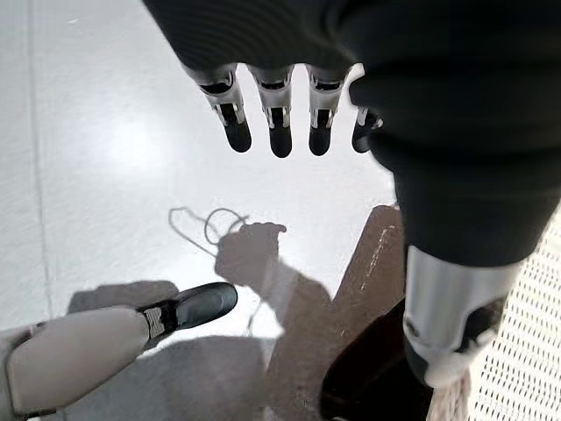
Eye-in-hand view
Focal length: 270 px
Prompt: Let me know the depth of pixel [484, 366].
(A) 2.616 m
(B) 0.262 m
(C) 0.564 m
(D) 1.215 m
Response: (B)

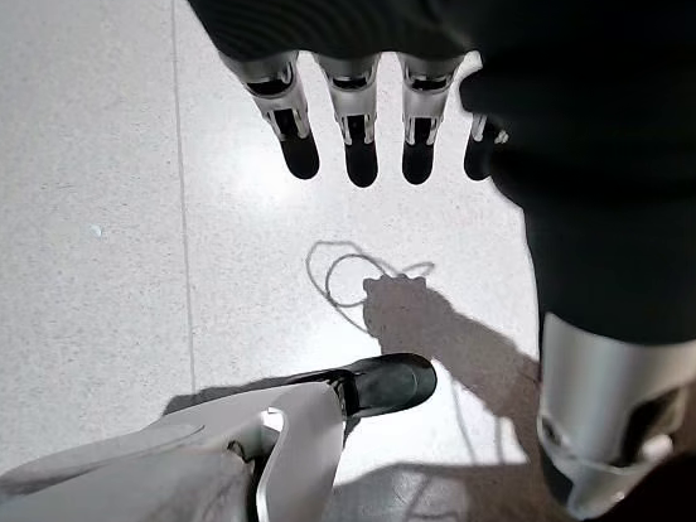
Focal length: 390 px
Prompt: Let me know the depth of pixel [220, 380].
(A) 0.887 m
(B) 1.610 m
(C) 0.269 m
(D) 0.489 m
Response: (D)

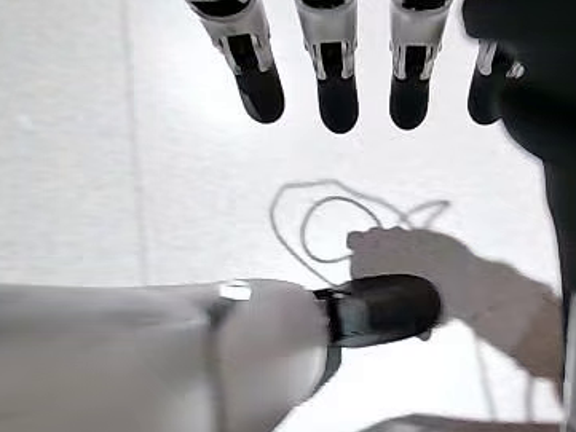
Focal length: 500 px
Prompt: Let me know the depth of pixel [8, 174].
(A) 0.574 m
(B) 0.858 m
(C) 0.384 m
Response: (A)

